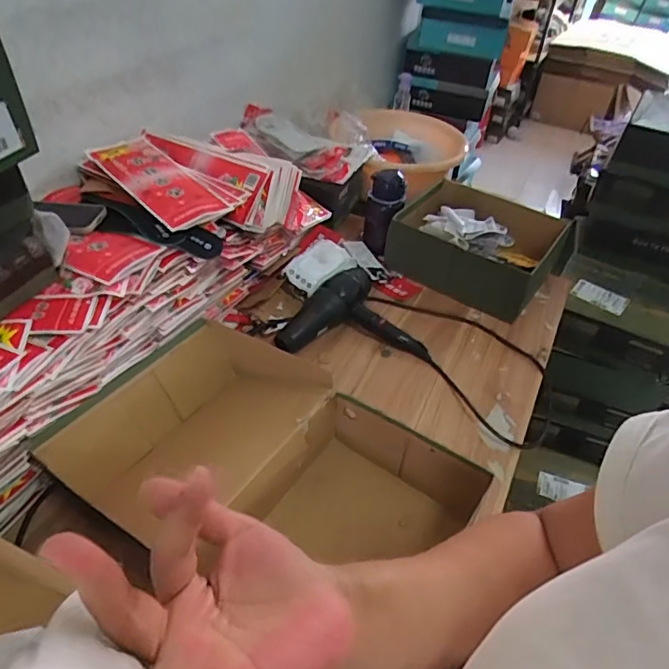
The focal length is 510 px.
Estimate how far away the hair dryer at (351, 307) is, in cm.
100.9
